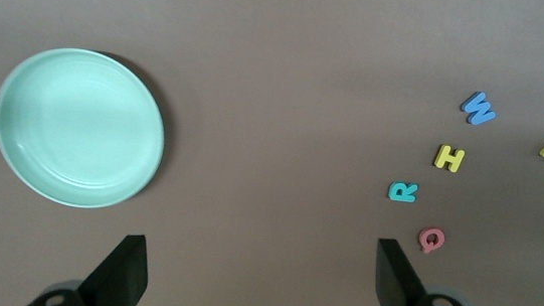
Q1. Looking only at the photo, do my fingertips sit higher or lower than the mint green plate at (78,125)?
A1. lower

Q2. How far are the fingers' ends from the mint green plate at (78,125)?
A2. 41.0 centimetres

